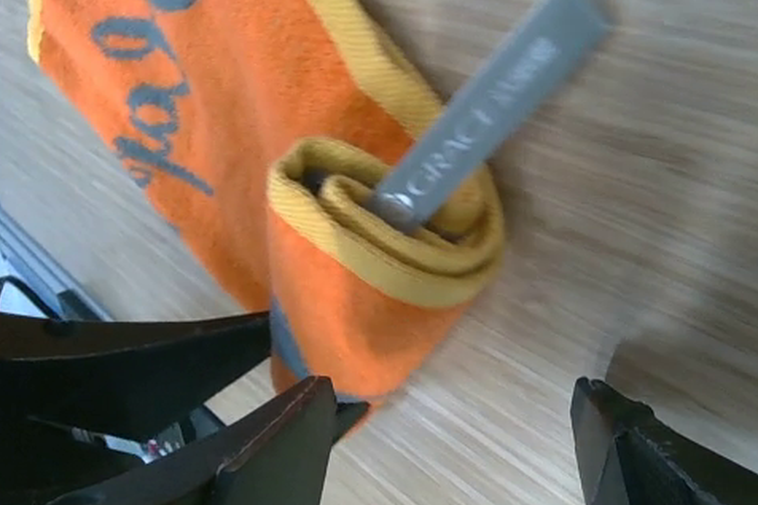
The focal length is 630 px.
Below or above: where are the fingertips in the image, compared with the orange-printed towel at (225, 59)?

In the image, the fingertips are below the orange-printed towel at (225, 59).

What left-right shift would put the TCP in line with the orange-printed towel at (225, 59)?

The sideways correction needed to align the end effector with the orange-printed towel at (225, 59) is 6.9 centimetres left.

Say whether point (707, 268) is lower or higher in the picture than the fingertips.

In the picture, point (707, 268) appears higher than the fingertips.

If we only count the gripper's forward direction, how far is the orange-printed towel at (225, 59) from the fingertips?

Ignoring sideways offset, the orange-printed towel at (225, 59) is ahead of the fingertips along the gripper's axis by 9.6 centimetres.

